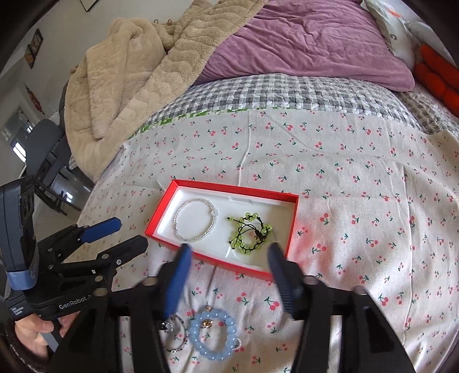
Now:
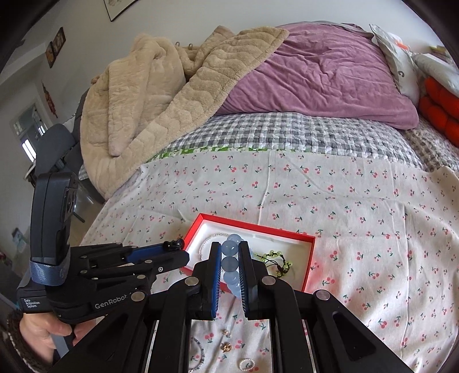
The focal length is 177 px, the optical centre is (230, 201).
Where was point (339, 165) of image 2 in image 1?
[327, 121]
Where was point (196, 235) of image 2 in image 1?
[170, 204]
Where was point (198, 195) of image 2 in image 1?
[176, 162]
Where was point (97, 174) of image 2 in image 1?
[84, 160]
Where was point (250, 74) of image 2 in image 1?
[229, 40]
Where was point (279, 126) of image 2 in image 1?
[260, 86]
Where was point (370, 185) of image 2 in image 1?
[364, 142]
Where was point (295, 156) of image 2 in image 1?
[277, 114]
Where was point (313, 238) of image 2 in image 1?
[296, 197]
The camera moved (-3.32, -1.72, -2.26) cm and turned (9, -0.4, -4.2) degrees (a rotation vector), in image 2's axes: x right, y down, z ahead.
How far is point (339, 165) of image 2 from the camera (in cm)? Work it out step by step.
Match in image 1: (327, 121)
Lens distortion: too large to triangulate
Depth by eye ≈ 30.8 cm
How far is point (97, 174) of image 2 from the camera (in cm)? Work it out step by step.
Match in image 1: (84, 160)
Lens distortion: too large to triangulate
Depth by eye ≈ 60.1 cm
